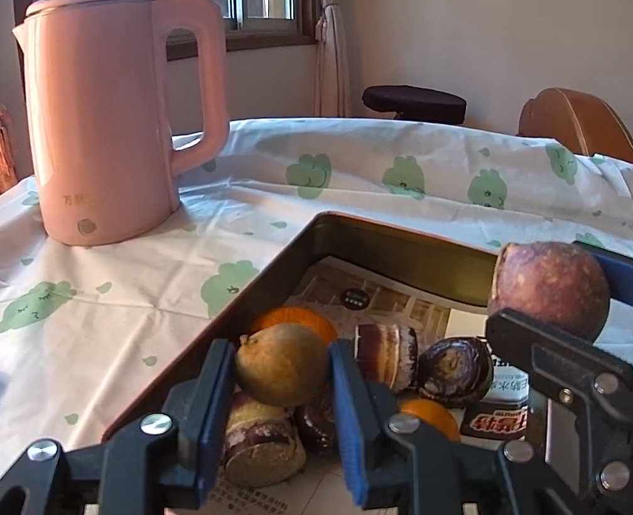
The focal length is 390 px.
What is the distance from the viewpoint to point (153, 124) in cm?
28.7

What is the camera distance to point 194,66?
1262 mm

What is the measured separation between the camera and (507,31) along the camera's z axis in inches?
72.97

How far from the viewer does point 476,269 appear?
0.22m

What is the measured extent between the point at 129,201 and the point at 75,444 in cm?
20.8

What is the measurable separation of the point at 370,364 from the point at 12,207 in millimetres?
368

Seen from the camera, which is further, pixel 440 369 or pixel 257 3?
pixel 257 3

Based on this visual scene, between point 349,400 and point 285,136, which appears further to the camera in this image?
point 285,136

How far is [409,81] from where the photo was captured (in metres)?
2.27

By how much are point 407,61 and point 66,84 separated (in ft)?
7.91

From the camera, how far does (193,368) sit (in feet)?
0.49

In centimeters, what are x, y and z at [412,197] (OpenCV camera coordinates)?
(9.1, -5.5, 35.1)

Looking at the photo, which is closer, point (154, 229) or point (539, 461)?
point (539, 461)

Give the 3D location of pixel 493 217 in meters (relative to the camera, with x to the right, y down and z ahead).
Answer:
(0.174, -0.039, 0.348)

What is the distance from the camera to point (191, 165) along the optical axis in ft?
1.08

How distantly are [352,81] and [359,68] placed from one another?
11.1 centimetres

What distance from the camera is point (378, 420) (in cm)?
8.1

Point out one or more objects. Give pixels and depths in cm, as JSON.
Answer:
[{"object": "pink kettle", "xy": [114, 112], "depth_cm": 25.4}, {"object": "bench", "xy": [91, 283], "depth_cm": 24.5}, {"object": "stool", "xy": [413, 104], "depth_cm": 185.6}, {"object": "rectangular tin", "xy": [390, 241], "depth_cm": 24.0}, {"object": "small brown fruit", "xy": [279, 371], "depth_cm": 10.1}]
